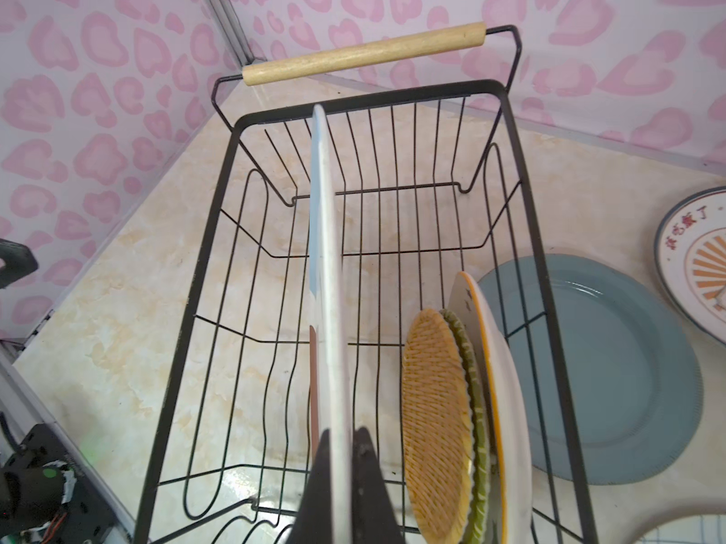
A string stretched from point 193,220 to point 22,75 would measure 29.9 centimeters.
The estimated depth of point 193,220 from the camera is 52.3 centimeters.
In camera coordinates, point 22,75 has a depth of 42.2 centimeters.
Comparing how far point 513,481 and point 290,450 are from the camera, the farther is point 290,450.
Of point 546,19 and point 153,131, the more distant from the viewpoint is point 153,131.
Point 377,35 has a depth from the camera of 52.3 centimeters.
